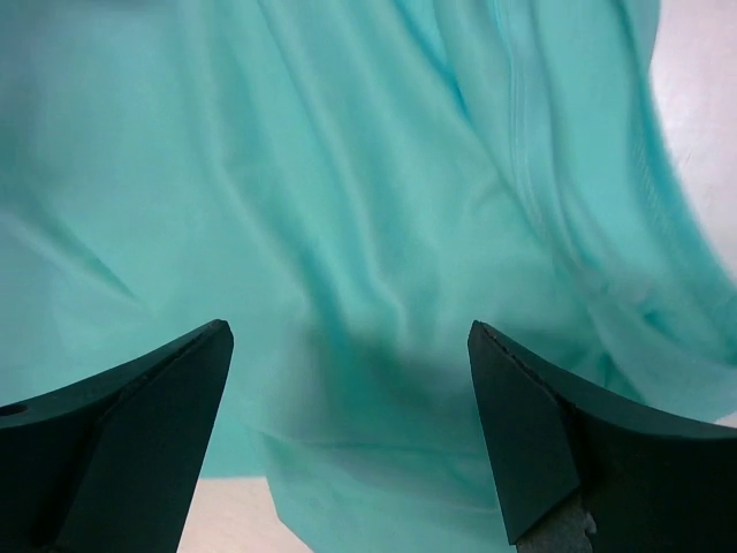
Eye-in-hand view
[request] Q: distance between pixel (699, 172) and pixel (499, 406)?
A. 12 cm
B. 7 cm
C. 2 cm
D. 4 cm
[reply] A
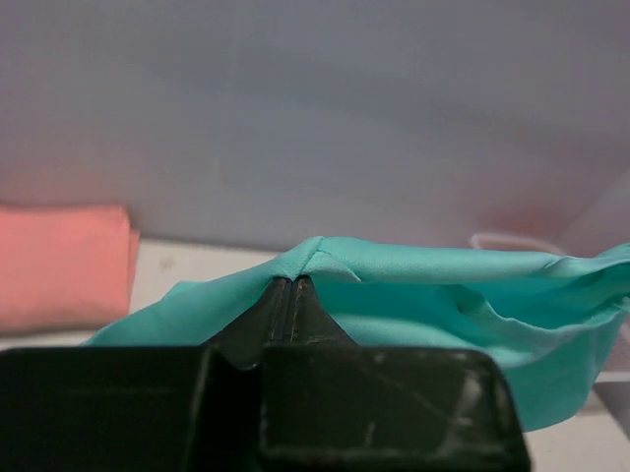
[request] Q: distance between pixel (434, 366) and pixel (256, 88)?
A. 306 cm
B. 58 cm
C. 176 cm
D. 101 cm
[reply] B
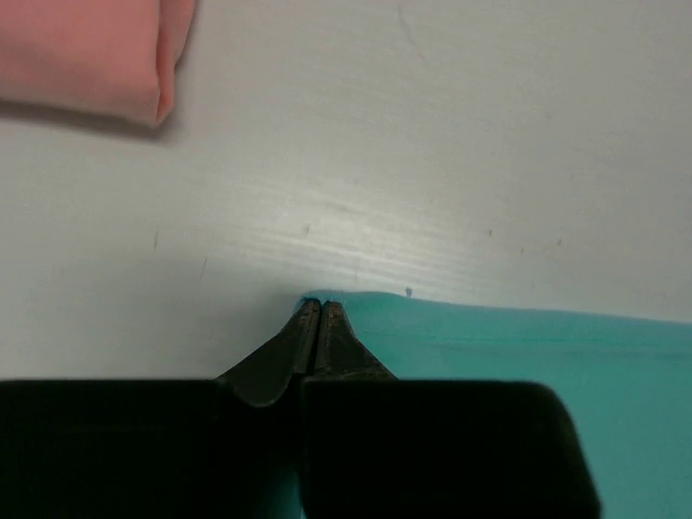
[request] Q: distance between pixel (422, 244) and pixel (631, 496)?
A. 78 cm
B. 37 cm
C. 18 cm
[reply] C
